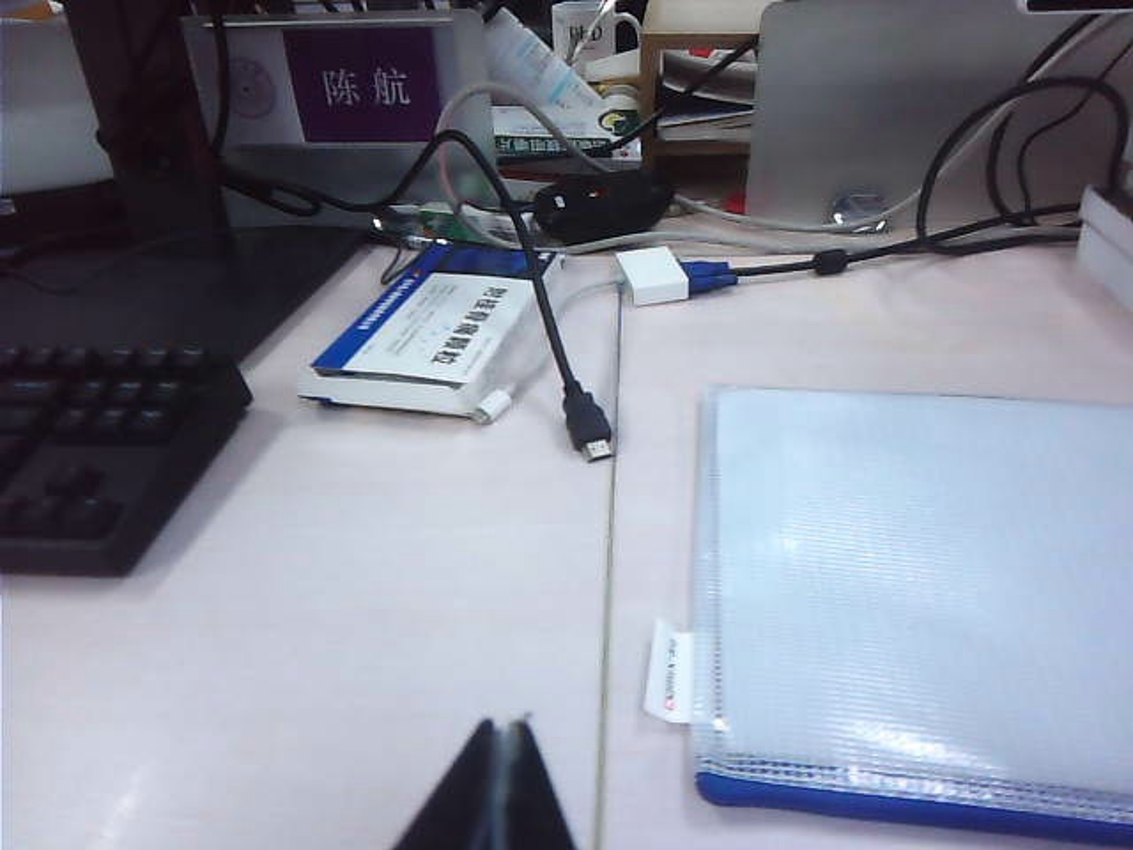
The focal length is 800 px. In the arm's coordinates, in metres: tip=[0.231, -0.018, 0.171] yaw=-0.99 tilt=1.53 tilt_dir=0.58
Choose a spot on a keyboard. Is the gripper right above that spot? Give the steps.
Keyboard: pixel (112, 432)
Where the gripper would land: below the picture
Gap right in the picture ≈ -0.213 m
Gap up in the picture ≈ 0.253 m
Picture right, in the arm's axes = (cos(yaw), sin(yaw)) = (cos(-0.99), sin(-0.99)) = (0.549, -0.836)
Picture up, in the arm's axes = (-sin(yaw), cos(yaw)) = (0.836, 0.549)
Move = gap right × picture right + gap up × picture up = -0.213 × (0.549, -0.836) + 0.253 × (0.836, 0.549) = (0.095, 0.317) m
New position = tip + move = (0.231, -0.018) + (0.095, 0.317) = (0.326, 0.299) m
Distance to move = √(0.095² + 0.317²) = 0.331 m
Lined up (within 0.02 m)? 0.331 ≥ 0.02, so no
